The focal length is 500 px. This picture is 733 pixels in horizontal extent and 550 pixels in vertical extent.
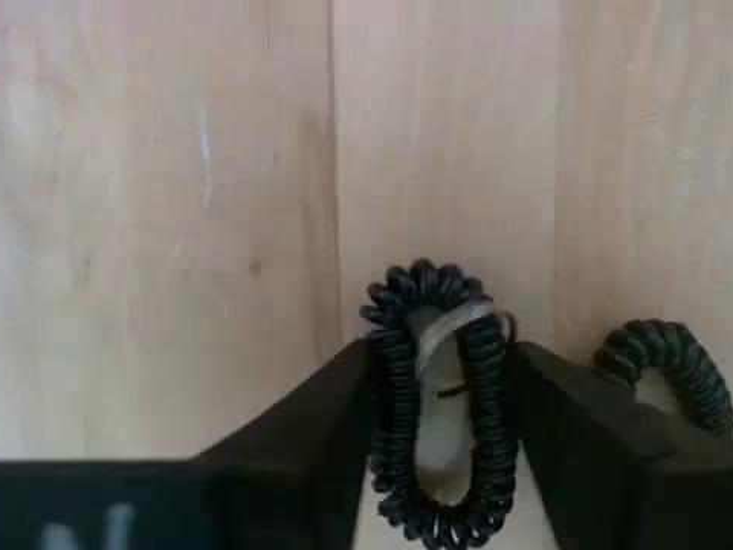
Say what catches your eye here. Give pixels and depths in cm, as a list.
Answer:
- black spring keychain (439, 401): 9.9 cm

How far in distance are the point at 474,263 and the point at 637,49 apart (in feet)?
0.152

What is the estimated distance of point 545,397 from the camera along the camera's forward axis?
8.4 cm

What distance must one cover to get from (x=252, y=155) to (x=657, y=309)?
81 mm

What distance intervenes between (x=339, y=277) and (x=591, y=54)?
5.9 centimetres

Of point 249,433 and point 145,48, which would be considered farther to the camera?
point 145,48

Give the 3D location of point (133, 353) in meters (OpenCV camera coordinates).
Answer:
(-0.047, 0.016, 0.102)

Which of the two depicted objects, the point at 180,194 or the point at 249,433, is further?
the point at 180,194

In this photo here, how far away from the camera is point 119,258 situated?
3.88 inches

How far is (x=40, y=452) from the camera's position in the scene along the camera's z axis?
0.109 metres

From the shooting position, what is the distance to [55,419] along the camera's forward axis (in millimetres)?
107

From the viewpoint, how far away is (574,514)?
0.244 ft

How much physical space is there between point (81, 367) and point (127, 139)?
4.7cm

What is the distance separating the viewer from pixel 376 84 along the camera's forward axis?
88 mm

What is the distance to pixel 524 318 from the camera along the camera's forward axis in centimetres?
9.1

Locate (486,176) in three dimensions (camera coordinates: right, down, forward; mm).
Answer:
(22, -18, 89)

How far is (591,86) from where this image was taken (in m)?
0.084

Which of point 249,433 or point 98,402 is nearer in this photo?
point 249,433
